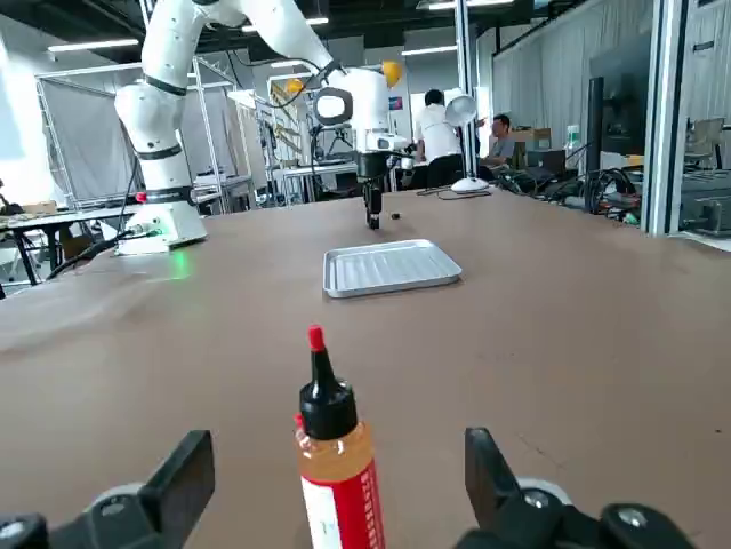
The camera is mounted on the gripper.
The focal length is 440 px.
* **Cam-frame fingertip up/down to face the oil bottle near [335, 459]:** down
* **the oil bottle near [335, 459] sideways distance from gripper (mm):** left by 4
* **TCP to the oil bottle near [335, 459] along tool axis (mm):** 16
